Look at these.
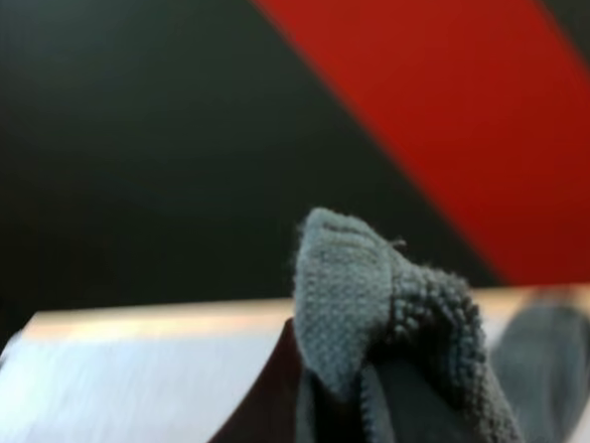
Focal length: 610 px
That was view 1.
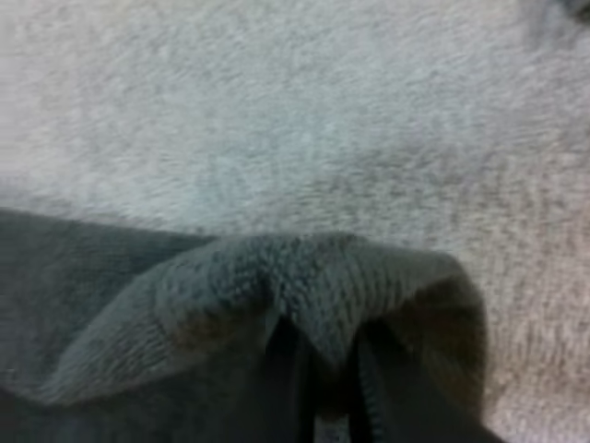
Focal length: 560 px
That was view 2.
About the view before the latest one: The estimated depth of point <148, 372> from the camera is 70.7 cm.
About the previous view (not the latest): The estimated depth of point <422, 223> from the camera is 81.2 cm.
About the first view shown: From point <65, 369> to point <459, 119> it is 55.9 cm.
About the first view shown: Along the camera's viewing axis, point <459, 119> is 68.1 cm out.
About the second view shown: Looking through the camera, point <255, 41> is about 18.2 cm away.
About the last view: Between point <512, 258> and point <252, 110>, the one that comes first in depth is point <512, 258>.
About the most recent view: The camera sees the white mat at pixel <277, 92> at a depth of 18.1 cm.
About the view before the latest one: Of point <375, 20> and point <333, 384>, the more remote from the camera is point <375, 20>.
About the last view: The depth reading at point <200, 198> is 19.4 cm.
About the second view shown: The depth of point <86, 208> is 21.3 cm.
